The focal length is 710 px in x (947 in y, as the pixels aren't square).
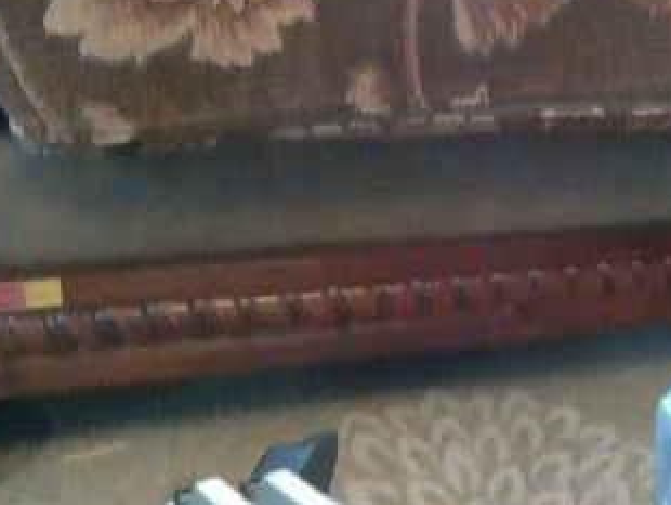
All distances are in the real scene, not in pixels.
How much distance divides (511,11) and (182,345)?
0.363 m

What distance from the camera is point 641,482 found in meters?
0.634

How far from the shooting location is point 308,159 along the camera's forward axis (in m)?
0.643

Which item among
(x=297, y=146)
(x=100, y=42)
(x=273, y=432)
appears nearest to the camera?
(x=100, y=42)

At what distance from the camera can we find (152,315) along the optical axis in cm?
65.7

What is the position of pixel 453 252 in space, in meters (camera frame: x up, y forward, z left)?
(0.000, 0.677, -0.116)

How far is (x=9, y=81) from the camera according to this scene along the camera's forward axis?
551mm

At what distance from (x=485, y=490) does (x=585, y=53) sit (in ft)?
1.013

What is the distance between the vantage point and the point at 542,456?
670mm

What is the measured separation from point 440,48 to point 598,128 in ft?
0.515

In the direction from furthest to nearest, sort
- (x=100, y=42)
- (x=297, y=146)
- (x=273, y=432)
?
1. (x=273, y=432)
2. (x=297, y=146)
3. (x=100, y=42)

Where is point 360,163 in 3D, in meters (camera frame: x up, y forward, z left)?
(0.061, 0.647, -0.025)

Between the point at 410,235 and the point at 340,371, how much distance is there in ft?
0.555

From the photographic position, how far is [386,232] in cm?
67.4

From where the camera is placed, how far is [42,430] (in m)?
0.764

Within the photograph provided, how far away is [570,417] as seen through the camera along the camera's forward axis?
2.348ft

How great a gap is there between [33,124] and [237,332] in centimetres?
20.9

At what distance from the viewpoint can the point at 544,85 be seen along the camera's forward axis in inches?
22.47

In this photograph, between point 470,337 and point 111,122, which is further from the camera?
point 470,337

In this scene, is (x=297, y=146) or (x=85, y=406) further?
(x=85, y=406)

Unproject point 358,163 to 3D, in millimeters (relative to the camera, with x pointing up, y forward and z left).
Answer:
(61, 647, -23)

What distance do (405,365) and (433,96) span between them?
0.971ft
